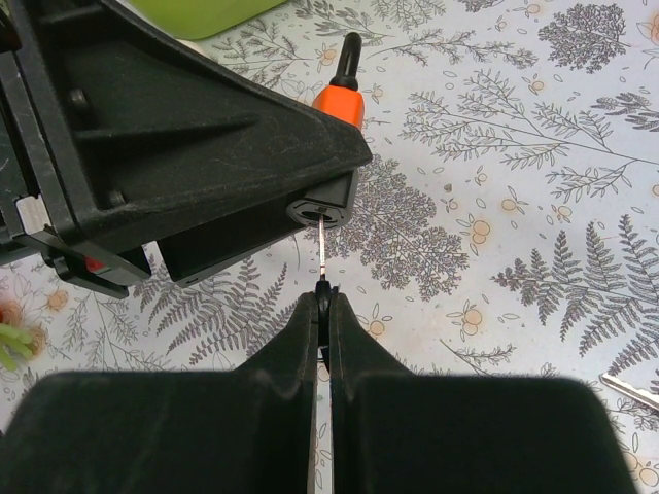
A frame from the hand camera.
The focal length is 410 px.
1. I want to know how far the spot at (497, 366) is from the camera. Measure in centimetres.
24.0 cm
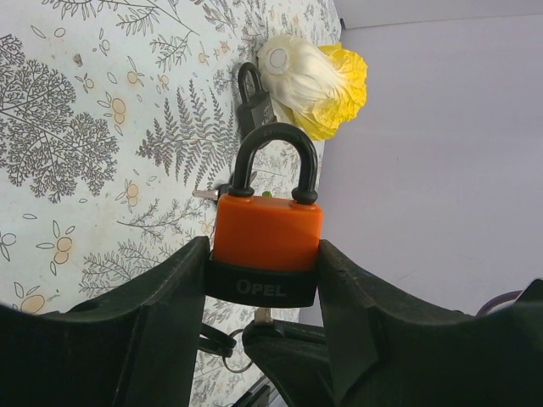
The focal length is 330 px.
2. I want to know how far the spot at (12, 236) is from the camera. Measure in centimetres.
17.2 cm
